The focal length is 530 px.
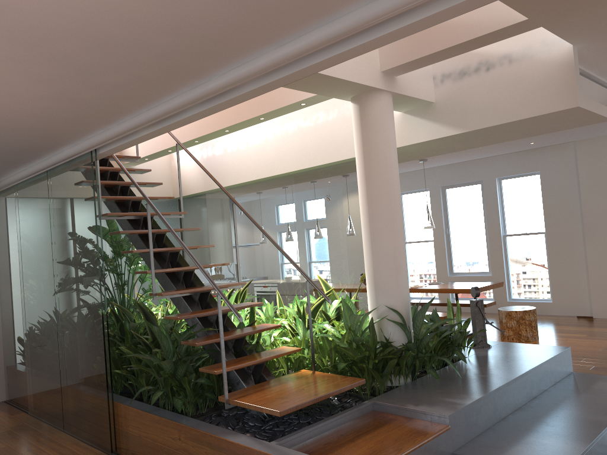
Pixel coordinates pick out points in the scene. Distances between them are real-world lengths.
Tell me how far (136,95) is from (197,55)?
0.68m

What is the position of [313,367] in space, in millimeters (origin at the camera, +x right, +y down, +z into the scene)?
(75, 1013, 3816)

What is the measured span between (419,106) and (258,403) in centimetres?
288

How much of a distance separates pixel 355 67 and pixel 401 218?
3.85 ft

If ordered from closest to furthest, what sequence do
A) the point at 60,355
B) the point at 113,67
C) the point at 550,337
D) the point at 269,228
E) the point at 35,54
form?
1. the point at 35,54
2. the point at 113,67
3. the point at 60,355
4. the point at 269,228
5. the point at 550,337

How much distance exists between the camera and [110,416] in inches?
156

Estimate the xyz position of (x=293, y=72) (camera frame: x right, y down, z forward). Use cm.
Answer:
(-5, -74, 250)

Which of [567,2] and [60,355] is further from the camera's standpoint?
[60,355]

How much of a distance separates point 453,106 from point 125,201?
3014 mm

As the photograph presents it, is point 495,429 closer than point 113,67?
No

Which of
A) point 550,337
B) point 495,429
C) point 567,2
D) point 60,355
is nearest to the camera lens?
point 567,2

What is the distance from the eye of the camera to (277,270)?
6.22 m

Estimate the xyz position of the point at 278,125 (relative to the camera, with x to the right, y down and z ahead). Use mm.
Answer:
(-276, -1149, 5906)

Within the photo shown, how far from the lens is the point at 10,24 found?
1941mm

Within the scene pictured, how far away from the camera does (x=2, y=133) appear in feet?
11.4

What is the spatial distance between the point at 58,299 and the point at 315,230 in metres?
2.62

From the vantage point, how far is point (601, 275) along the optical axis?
7822 mm

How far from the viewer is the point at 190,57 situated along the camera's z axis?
2.41 metres

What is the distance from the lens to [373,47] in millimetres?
2256

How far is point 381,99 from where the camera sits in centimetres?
401

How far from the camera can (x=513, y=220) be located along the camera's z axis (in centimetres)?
898

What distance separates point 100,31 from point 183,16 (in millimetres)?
349

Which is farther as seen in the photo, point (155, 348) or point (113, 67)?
point (155, 348)
